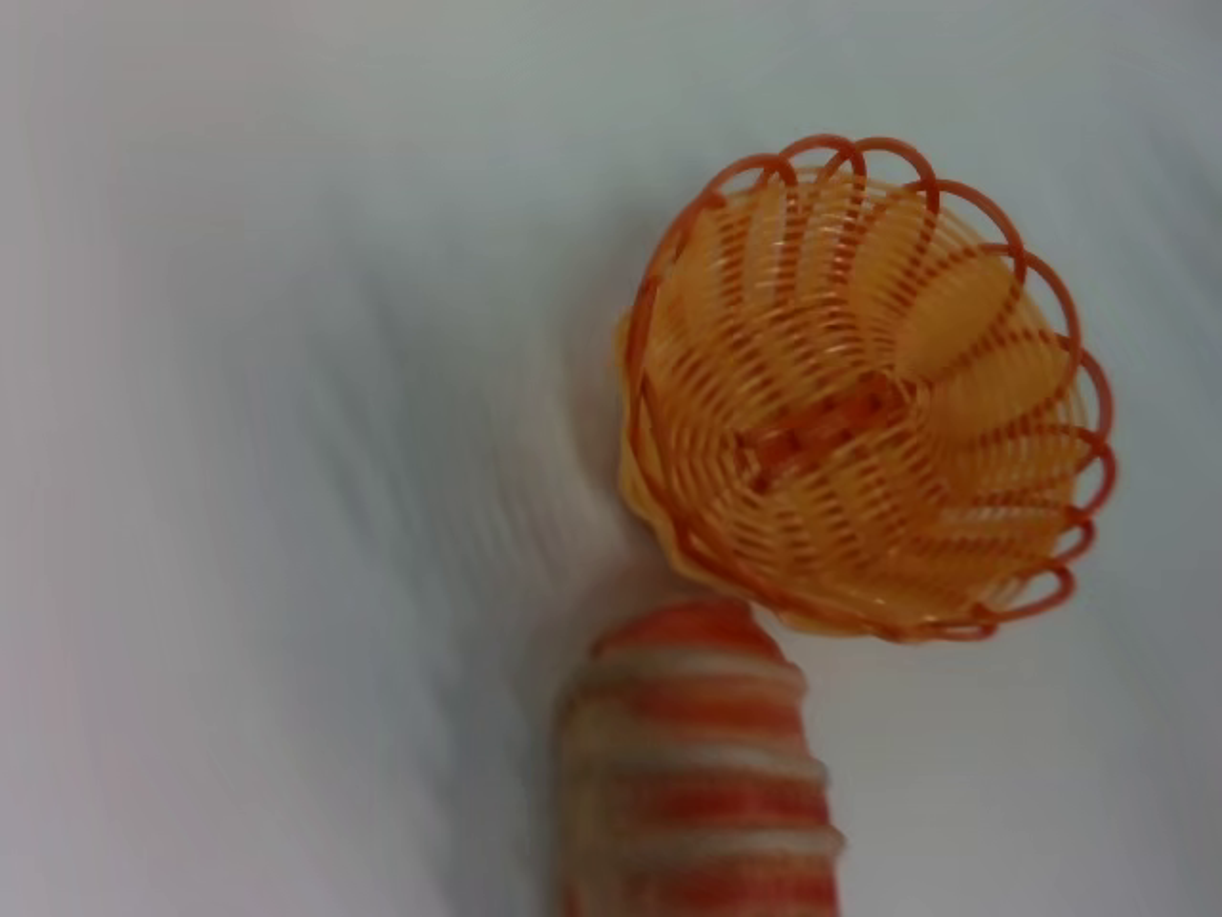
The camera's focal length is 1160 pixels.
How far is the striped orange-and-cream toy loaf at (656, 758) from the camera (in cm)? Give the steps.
Actual size ≈ 5.3 cm
Edge pixels: (560, 758), (812, 758)
Size in the image = 812 − 560 = 252 px
Depth = focal length × actual size ÷ size in the image = 1160 × 5.3 ÷ 252 = 24.4 cm
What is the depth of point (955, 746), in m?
0.32
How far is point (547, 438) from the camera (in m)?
0.29
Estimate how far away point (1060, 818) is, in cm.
33.3
